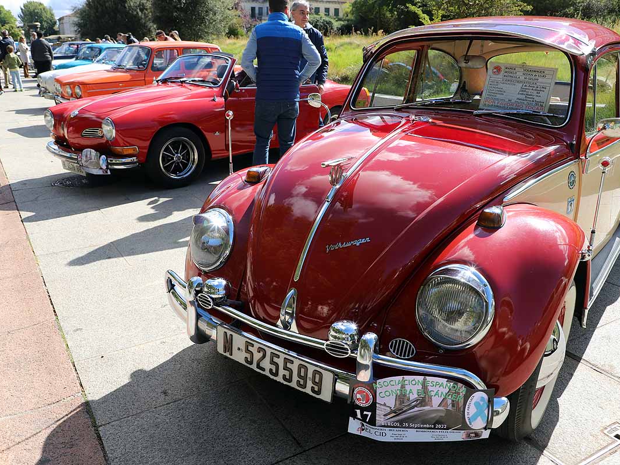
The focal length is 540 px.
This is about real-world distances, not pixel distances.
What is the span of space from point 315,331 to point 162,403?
1059 mm

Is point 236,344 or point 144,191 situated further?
point 144,191

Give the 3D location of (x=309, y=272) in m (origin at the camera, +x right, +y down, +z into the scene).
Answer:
(0.00, 0.18, 2.42)

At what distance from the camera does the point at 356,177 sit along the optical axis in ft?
8.61

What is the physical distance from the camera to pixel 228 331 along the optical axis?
2.43 meters

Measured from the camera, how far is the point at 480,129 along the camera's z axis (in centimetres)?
314

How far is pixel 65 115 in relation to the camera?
669cm

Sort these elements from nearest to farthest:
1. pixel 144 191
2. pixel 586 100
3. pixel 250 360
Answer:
pixel 250 360
pixel 586 100
pixel 144 191

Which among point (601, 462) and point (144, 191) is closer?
point (601, 462)

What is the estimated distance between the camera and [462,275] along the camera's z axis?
2096 millimetres

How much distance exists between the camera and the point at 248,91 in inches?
283

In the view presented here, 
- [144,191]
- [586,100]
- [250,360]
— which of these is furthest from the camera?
[144,191]

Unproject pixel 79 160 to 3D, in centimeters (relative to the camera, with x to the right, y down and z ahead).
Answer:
(-276, -87, 640)

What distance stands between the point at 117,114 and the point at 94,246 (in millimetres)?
2087

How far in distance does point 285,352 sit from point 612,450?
62.7 inches

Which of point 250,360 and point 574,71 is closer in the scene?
point 250,360

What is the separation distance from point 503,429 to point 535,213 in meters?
0.98

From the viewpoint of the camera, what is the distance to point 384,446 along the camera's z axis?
100 inches

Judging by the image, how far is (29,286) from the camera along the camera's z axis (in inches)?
164

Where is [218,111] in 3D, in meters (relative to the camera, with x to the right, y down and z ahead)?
(-1.19, -1.57, 6.96)

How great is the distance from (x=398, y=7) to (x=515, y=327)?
1609 inches

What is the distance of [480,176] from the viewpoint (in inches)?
100

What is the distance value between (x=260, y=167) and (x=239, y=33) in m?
46.2
